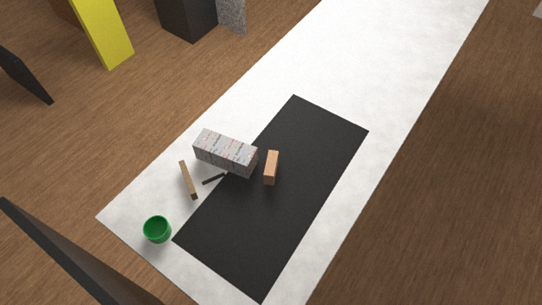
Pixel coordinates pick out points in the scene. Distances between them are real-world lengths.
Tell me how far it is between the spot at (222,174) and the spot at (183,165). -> 12.2 centimeters.
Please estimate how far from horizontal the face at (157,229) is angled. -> 0°.
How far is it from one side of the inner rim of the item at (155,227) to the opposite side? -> 6.4 centimeters.
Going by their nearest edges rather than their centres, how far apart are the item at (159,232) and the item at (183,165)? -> 9.3 centimeters.
